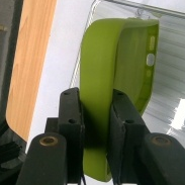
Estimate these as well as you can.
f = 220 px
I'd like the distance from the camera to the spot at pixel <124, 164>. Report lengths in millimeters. around 81 millimeters
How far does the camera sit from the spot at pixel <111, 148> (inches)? around 3.5 inches
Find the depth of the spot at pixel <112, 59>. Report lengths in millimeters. around 86 millimeters
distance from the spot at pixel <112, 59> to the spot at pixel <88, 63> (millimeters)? around 10 millimeters
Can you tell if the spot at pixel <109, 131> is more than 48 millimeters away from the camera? yes
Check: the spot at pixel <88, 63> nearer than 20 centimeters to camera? yes
